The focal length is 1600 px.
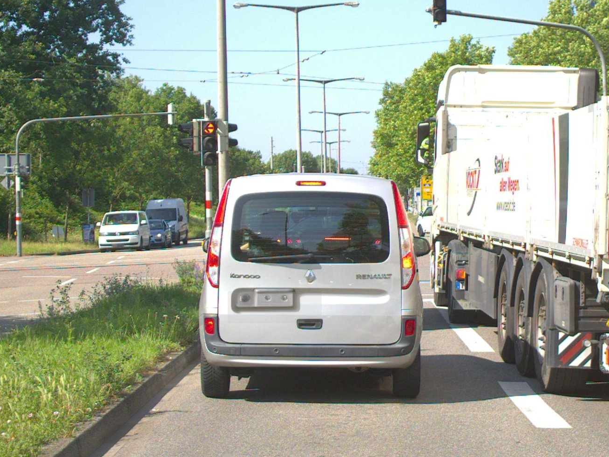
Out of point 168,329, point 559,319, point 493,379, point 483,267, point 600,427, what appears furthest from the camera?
point 483,267

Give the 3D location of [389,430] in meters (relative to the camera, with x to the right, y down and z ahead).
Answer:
(0.59, 1.39, 11.09)

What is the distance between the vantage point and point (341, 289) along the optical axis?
479 inches

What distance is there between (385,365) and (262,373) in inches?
44.1

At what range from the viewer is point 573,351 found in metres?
12.5

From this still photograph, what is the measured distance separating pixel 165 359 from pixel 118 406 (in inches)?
111

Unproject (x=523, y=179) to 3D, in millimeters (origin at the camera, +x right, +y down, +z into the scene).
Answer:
(2061, -465, 15011)

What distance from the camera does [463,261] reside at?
70.8 ft

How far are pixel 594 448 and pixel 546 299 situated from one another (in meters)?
3.66

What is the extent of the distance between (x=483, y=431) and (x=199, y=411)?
2.26 metres

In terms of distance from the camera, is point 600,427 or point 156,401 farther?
point 156,401

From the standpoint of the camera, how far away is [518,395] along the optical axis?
42.6 feet

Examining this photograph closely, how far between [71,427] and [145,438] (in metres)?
0.94

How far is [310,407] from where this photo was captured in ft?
40.2

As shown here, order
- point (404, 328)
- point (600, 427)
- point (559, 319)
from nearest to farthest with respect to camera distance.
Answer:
point (600, 427)
point (404, 328)
point (559, 319)

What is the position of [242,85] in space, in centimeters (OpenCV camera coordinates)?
(-123, -284, 3185)

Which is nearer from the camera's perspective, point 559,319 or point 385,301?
point 385,301

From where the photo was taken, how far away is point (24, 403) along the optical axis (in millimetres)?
10132

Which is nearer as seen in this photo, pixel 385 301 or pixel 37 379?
pixel 37 379

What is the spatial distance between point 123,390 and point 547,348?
4.07 meters

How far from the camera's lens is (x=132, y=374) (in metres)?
11.6

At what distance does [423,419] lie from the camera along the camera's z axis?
1162cm

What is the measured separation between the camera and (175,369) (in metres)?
13.6
